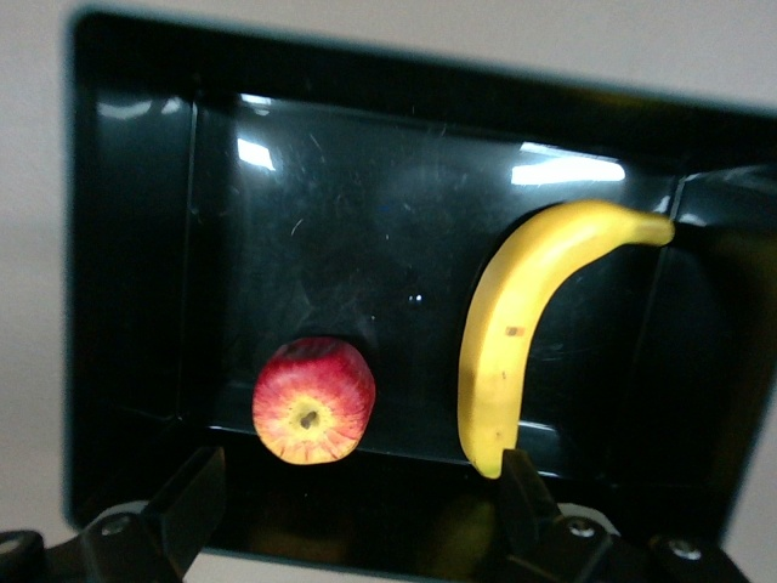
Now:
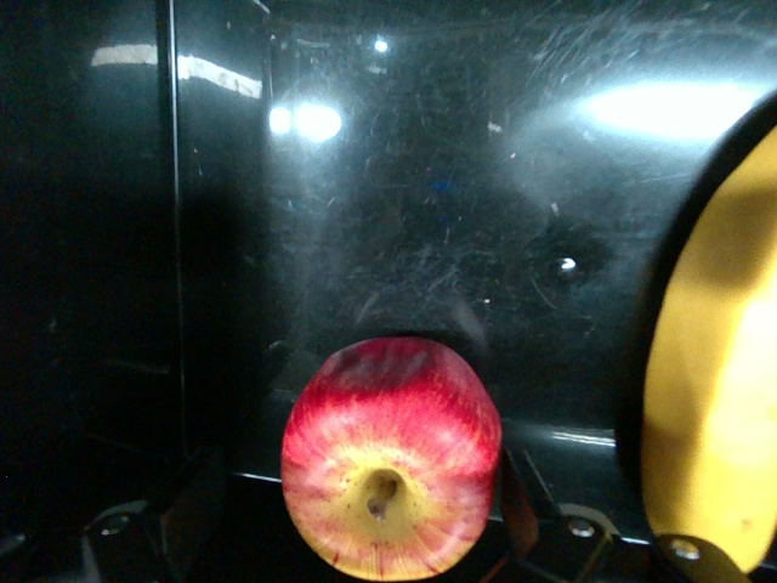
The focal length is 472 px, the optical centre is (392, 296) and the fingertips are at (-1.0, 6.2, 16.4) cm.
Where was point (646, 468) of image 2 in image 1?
[458, 414]
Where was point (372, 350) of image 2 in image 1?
[305, 343]
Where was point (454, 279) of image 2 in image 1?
[354, 304]
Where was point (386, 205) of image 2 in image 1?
[316, 261]
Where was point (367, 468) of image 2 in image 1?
[300, 402]
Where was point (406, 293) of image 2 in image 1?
[326, 311]
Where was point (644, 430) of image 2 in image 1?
[456, 393]
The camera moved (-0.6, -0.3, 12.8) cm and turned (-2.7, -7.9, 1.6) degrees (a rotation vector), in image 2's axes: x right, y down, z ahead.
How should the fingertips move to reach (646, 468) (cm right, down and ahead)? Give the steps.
Match in image 1: (458, 414)
Lens distortion: small
With the camera's turn undone = (458, 414) rotated by (2.7, 7.9, -1.6) degrees = (528, 391)
Disparity in x = 528 − 646 = -118 px
Pixels from centre = 528 − 392 = 136 px
Depth = (focal length × move right − pixels from centre × move ahead) ÷ disparity = (472 × (-0.6) − 136 × 12.8) ÷ (-118) = (-283.2 − 1740.8) ÷ (-118) = -2024 ÷ (-118) = 17.2 cm
Right of the camera = (x − centre x) × depth ÷ focal length = (646 − 392) × 17.2 ÷ 472 = 9.3 cm
Down from the camera = (y − centre y) × depth ÷ focal length = (468 − 296) × 17.2 ÷ 472 = 6.3 cm
From the fingertips = (right, down, depth) − fingertips = (9.3, 6.3, 17.2) − (-1.0, 6.2, 16.4) = (10.3, 0.1, 0.8) cm
Between the fingers? no
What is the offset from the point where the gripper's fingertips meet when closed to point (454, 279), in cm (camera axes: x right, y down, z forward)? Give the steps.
Match in image 1: (354, 304)
Lens distortion: small
With the camera's turn undone = (354, 304) rotated by (2.7, 7.9, -1.6) degrees = (419, 282)
Disparity in x = 419 − 454 = -35 px
Pixels from centre = 419 − 392 = 27 px
Depth = (focal length × move right − pixels from centre × move ahead) ÷ disparity = (472 × (-0.6) − 27 × 12.8) ÷ (-35) = (-283.2 − 345.6) ÷ (-35) = -628.8 ÷ (-35) = 18.0 cm
Right of the camera = (x − centre x) × depth ÷ focal length = (454 − 392) × 18.0 ÷ 472 = 2.4 cm
Down from the camera = (y − centre y) × depth ÷ focal length = (279 − 296) × 18.0 ÷ 472 = -0.6 cm
From the fingertips = (right, down, depth) − fingertips = (2.4, -0.6, 18.0) − (-1.0, 6.2, 16.4) = (3.4, -6.8, 1.6) cm
Between the fingers? no
